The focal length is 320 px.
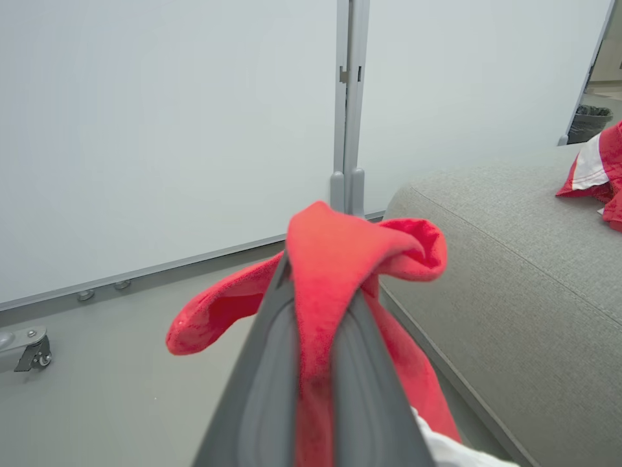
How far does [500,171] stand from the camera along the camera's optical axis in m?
0.541

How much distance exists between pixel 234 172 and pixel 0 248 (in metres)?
0.496

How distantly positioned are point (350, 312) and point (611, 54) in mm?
5075

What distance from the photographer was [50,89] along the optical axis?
1.701 ft

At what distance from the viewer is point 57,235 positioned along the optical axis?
637 mm

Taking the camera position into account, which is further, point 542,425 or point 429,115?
point 429,115

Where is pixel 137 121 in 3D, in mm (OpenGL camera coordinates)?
(-339, 219, -602)

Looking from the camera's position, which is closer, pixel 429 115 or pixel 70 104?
pixel 70 104

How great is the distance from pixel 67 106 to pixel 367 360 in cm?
70.1

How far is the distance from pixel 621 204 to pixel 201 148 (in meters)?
0.698

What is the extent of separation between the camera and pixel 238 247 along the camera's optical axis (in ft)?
2.764

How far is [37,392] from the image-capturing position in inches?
22.68

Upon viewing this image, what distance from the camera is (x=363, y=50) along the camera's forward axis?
72.1 cm

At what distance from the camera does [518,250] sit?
1.312 ft

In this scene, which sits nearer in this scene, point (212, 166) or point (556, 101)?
point (212, 166)

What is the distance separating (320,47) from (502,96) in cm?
64.3

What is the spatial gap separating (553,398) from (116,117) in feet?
2.586

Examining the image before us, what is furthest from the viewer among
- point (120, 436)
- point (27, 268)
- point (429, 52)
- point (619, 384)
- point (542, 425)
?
point (429, 52)

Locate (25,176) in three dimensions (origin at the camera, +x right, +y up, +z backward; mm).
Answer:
(-534, 106, -563)

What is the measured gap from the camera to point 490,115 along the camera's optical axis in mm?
987

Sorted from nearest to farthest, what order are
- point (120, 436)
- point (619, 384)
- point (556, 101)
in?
1. point (619, 384)
2. point (120, 436)
3. point (556, 101)

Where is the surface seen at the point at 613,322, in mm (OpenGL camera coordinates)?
(300, -89, -310)

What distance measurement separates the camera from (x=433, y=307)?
0.507m
